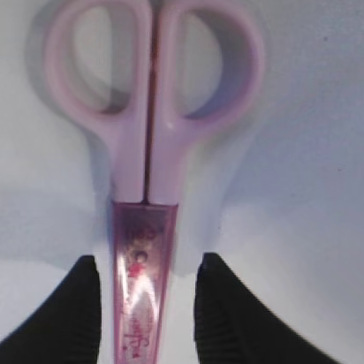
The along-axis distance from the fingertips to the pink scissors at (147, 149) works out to 0.007 m.
